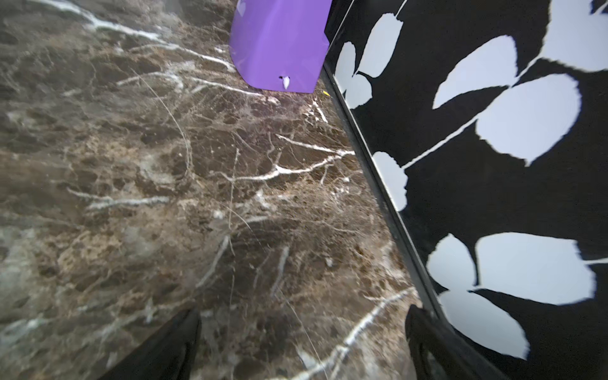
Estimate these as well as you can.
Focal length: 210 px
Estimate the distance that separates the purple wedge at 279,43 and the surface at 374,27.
24.3 centimeters
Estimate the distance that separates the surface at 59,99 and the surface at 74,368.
18.3 centimeters
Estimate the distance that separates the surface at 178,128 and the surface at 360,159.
23.0 centimeters
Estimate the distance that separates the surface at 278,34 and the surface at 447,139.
25.0 centimeters
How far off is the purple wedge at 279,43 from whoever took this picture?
23.2 centimeters
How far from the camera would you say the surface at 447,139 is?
29.2 centimeters
